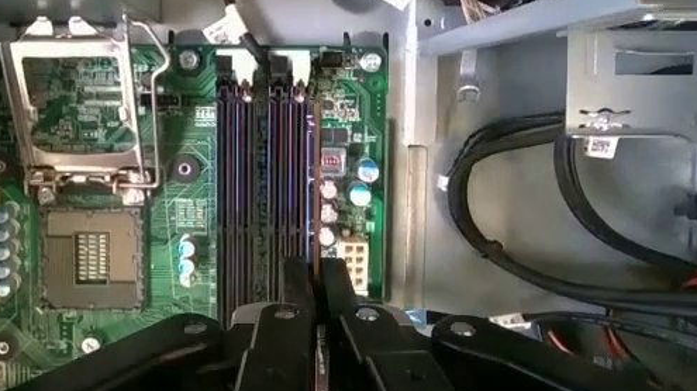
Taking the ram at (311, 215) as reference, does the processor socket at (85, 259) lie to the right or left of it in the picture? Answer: Left
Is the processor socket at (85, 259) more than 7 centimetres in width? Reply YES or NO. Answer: NO
